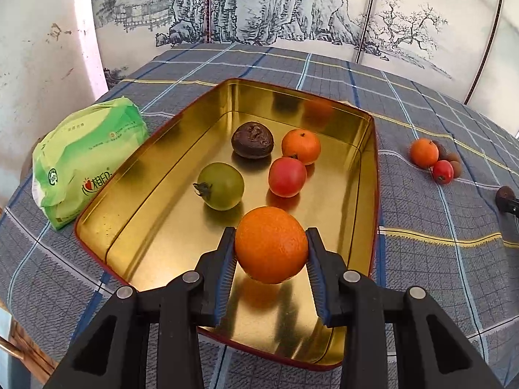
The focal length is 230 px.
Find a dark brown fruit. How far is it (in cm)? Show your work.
Position in the image: (252, 139)
Edge pixels: (231, 143), (273, 137)
Size in the image = √((273 − 231)² + (143 − 137)²) = 42 px
True size ≈ 4.1 cm
Depth = focal length × true size / size in the image = 230 × 4.1 / 42 = 22.5 cm
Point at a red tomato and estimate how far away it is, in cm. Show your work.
Position in the image: (286, 176)
Edge pixels: (280, 197), (293, 158)
Size in the image = √((293 − 280)² + (197 − 158)²) = 41 px
True size ≈ 3.3 cm
Depth = focal length × true size / size in the image = 230 × 3.3 / 41 = 18.5 cm
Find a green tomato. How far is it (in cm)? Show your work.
Position in the image: (222, 185)
Edge pixels: (203, 168), (238, 204)
Size in the image = √((238 − 203)² + (204 − 168)²) = 50 px
True size ≈ 3.8 cm
Depth = focal length × true size / size in the image = 230 × 3.8 / 50 = 17.5 cm
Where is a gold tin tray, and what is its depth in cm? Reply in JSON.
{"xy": [155, 191], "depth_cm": 18.4}
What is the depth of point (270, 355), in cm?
7.4
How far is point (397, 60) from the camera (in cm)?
60.4
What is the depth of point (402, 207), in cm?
20.1
